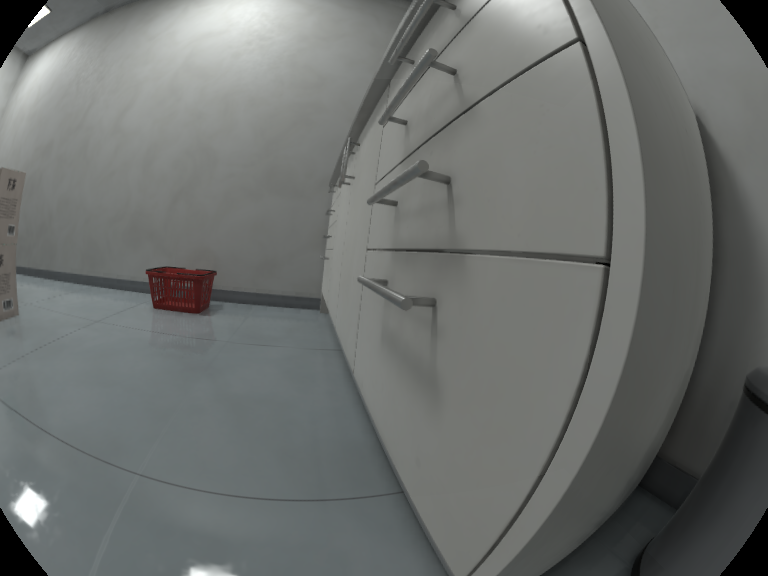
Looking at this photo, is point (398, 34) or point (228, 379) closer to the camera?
point (398, 34)

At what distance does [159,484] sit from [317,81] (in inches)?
95.15

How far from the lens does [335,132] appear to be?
68.64 inches

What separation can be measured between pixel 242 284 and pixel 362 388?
5.137ft

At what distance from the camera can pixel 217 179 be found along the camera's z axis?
155.1 centimetres

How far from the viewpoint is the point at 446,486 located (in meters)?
0.192

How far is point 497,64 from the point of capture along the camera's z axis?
16.2cm

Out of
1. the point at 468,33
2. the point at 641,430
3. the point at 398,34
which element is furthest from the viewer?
the point at 398,34

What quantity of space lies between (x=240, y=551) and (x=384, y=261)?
52.8 cm

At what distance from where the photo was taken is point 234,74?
1412mm

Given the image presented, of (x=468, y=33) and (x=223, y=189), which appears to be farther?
(x=223, y=189)

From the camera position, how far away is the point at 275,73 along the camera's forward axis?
151.4 cm

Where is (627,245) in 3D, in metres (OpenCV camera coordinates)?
(0.109, -0.019, 0.083)

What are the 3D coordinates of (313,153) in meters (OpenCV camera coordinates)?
(-0.513, -0.979, 1.726)

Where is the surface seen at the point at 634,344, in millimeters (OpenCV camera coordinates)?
(113, 25, 80)

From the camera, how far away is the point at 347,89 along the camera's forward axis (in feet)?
5.588

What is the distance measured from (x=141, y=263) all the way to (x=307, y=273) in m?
1.380

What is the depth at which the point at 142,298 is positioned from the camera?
4.375 feet

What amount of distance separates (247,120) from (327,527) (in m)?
2.252

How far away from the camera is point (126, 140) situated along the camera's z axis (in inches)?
47.60

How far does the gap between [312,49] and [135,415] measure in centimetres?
258.9

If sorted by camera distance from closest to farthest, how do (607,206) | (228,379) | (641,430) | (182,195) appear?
1. (607,206)
2. (641,430)
3. (228,379)
4. (182,195)

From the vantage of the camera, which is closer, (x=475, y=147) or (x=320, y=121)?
(x=475, y=147)
